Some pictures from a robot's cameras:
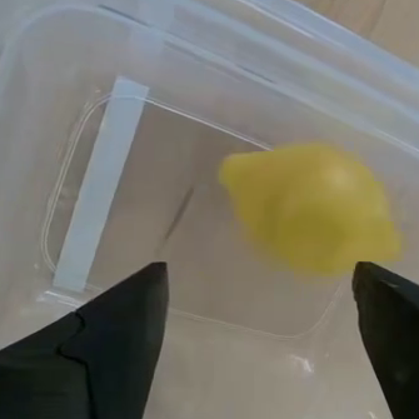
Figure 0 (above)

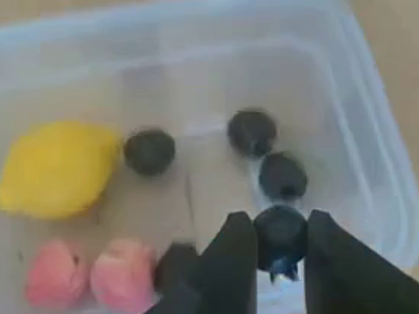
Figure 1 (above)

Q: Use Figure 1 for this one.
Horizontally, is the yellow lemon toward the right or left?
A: left
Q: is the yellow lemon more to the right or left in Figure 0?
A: right
